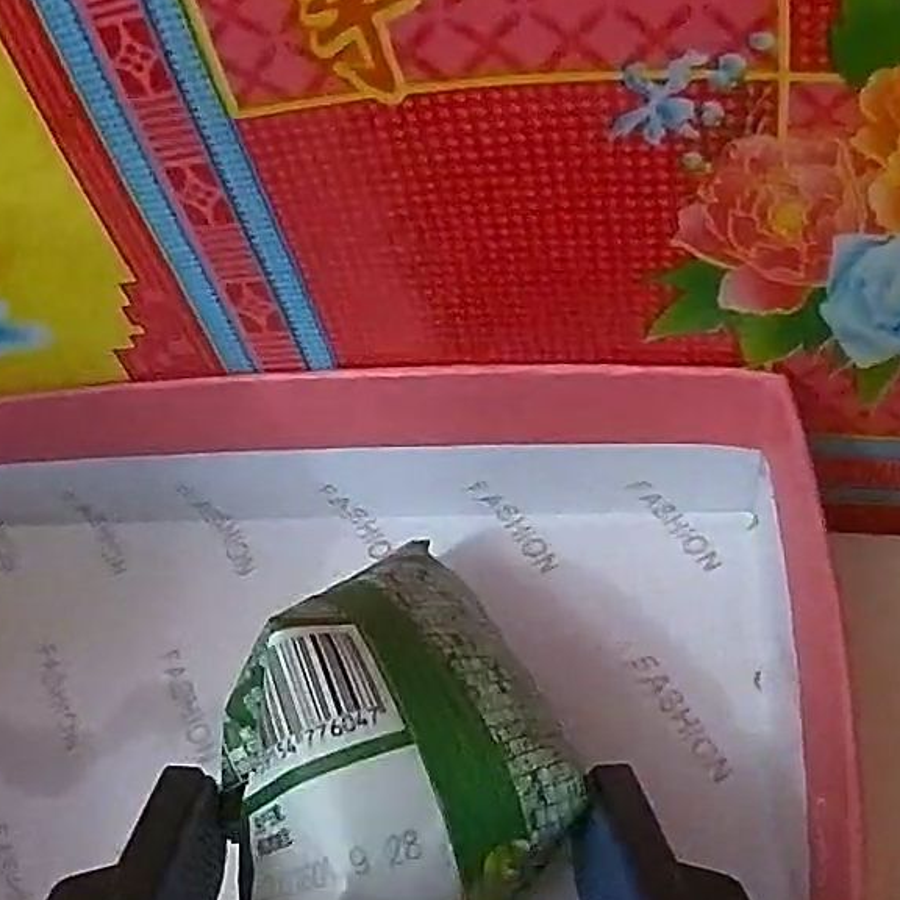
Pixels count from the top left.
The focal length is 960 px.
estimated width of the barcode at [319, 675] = 1.4 cm
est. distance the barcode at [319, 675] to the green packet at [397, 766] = 1.4 cm
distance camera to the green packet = 10.2 cm
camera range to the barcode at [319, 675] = 10.8 cm
